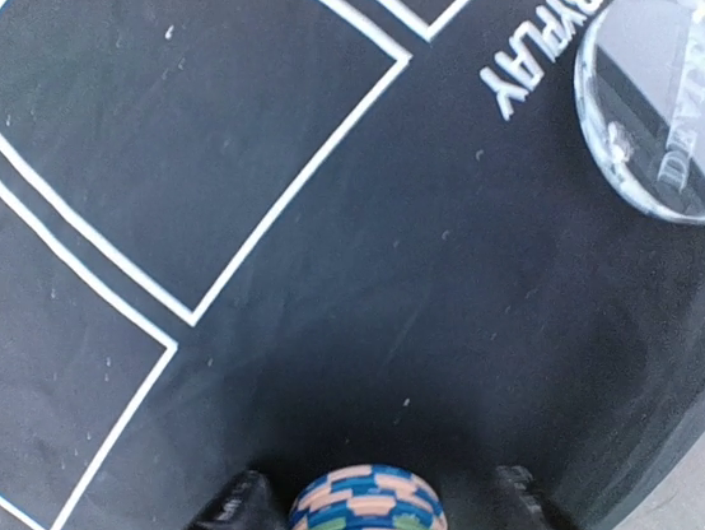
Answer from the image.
the spot at pixel (537,302) depth value: 89 millimetres
distance camera to the spot at pixel (342,398): 90 millimetres
the spot at pixel (148,399) depth value: 88 millimetres
3D dist the spot at pixel (540,440) to the spot at pixel (537,302): 38 millimetres
the spot at pixel (628,283) depth (from camera): 91 millimetres
camera range to the spot at pixel (278,215): 83 millimetres
depth at the spot at pixel (224,64): 78 millimetres
distance from camera to the spot at pixel (540,440): 97 millimetres
